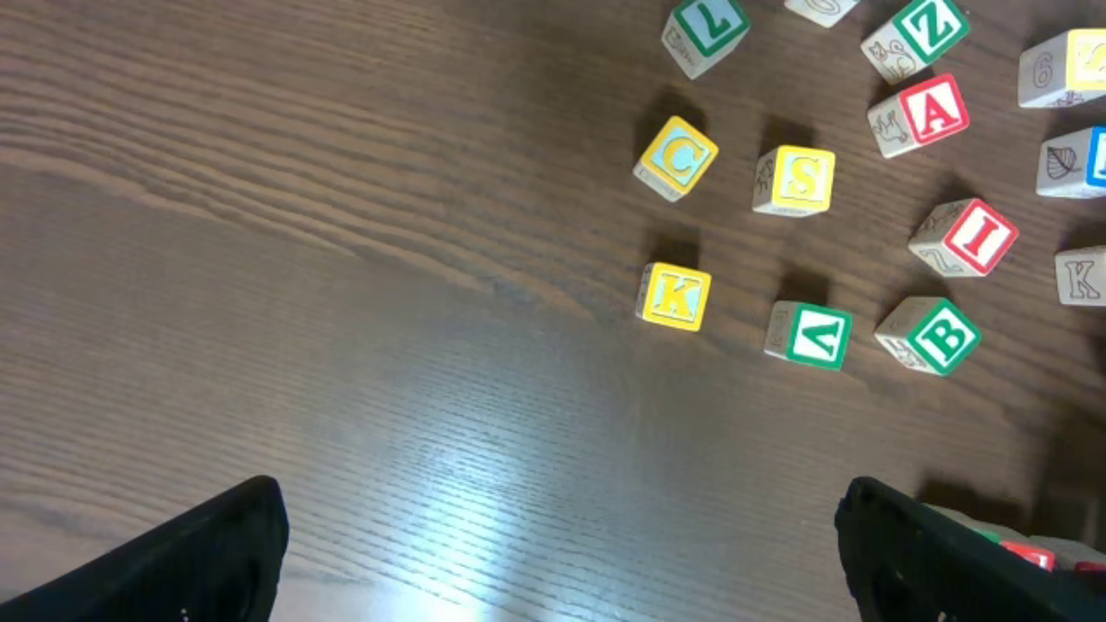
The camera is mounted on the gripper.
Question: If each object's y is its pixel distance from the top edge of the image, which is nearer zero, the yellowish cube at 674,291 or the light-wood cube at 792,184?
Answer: the light-wood cube

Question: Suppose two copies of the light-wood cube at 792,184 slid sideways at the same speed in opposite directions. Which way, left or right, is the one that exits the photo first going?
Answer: right

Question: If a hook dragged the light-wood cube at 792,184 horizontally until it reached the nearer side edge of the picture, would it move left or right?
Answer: right

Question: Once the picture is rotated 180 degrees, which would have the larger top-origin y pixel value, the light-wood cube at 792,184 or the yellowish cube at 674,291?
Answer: the light-wood cube

